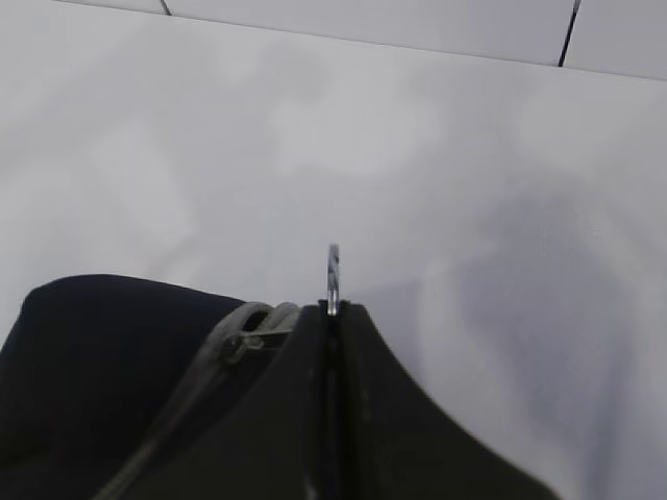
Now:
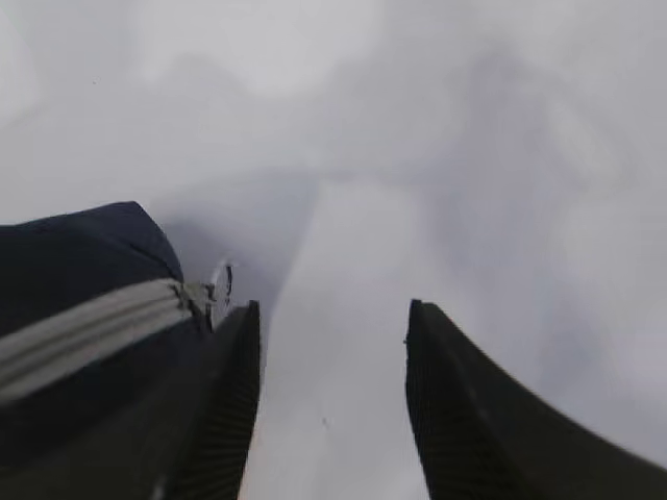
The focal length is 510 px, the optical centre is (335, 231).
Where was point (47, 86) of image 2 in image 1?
[161, 231]
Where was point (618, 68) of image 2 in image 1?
[646, 184]
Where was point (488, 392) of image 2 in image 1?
on the gripper
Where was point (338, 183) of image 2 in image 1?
[402, 297]
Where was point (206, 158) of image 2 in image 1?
[288, 281]
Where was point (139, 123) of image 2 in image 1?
[233, 255]
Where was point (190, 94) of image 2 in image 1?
[274, 229]
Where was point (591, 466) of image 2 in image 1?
on the gripper
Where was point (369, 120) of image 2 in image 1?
[425, 241]
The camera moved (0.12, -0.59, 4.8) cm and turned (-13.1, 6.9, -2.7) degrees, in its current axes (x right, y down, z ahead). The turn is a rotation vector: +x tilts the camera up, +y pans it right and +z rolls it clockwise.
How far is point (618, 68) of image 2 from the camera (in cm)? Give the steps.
Same point in image 1: (646, 184)
Lens distortion: small
Without the rotation = (646, 184) rotated by (13.1, -6.9, 2.7) degrees = (583, 82)
Parallax in x = 583 - 618 = -35 px
Pixels from centre = 583 - 335 = 248 px
Depth = (focal length · move right - pixels from centre · move ahead) / parallax = (510 · 0.12 - 248 · 4.8) / (-35) = (61.2 - 1190.4) / (-35) = -1129.2 / (-35) = 32.3 cm
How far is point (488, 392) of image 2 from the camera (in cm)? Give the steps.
Same point in image 1: it moves with the camera, so can't triangulate
Estimated depth ≈ 8.1 cm
